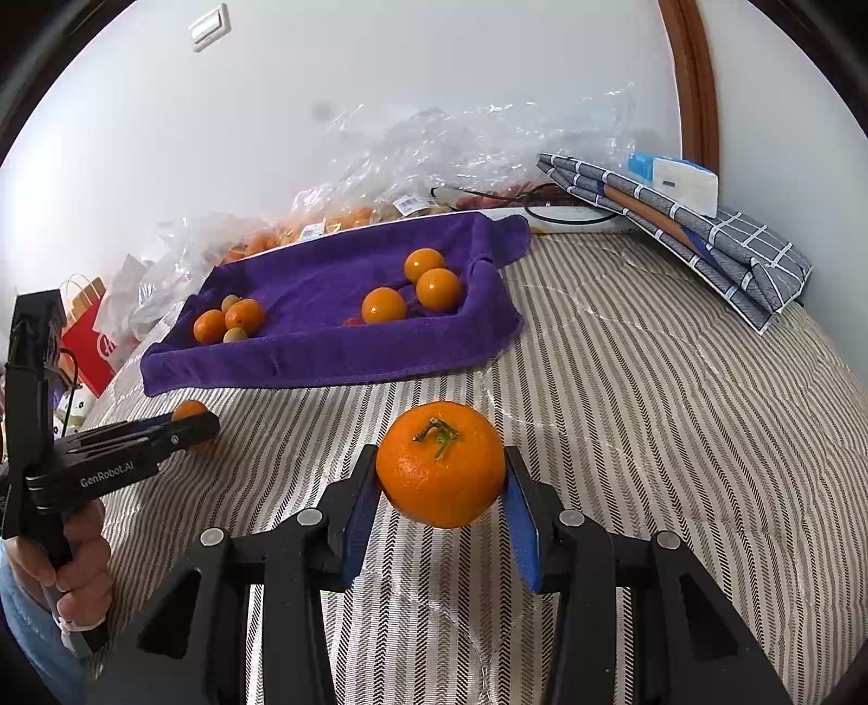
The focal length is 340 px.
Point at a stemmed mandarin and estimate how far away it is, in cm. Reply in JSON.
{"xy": [441, 478], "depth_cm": 9.4}
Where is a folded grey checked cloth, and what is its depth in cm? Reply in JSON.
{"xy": [705, 238], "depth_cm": 19.1}
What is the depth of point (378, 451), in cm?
10.7
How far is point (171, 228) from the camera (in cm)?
33.1
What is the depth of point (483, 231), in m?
0.283
